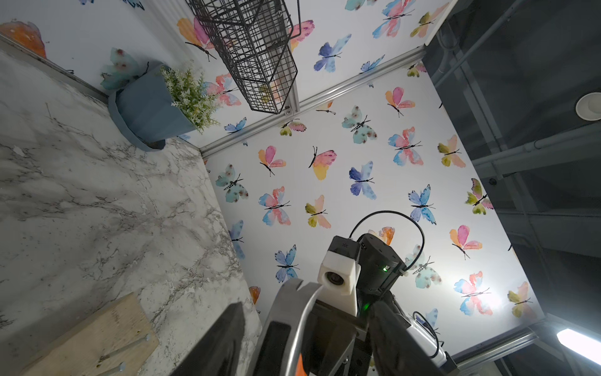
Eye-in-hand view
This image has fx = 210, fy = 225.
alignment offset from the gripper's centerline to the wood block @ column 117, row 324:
left by 8.8 in; down by 6.3 in
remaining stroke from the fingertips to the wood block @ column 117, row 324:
3.8 in
